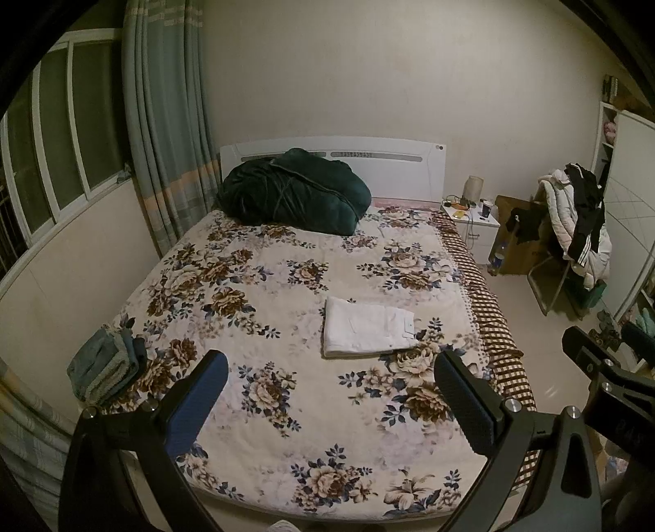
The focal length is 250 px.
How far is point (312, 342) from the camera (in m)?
0.757
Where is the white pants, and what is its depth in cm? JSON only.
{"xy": [369, 330], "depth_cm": 78.4}
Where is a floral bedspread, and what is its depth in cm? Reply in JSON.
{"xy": [287, 409], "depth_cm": 58.4}
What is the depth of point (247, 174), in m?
1.392
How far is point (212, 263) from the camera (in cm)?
108.1
